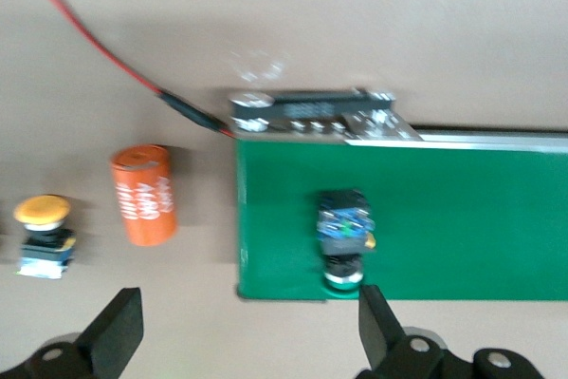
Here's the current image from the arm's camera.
Q1. What is the Euclidean distance from the gripper fingertips to the yellow-capped button at pixel (45, 235) in inches? Answer in JSON.
A1. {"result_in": 10.5}

Q2. What is the Euclidean distance from the gripper fingertips to the orange cylinder at pixel (145, 194) in inches? Answer in JSON.
A2. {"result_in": 6.9}

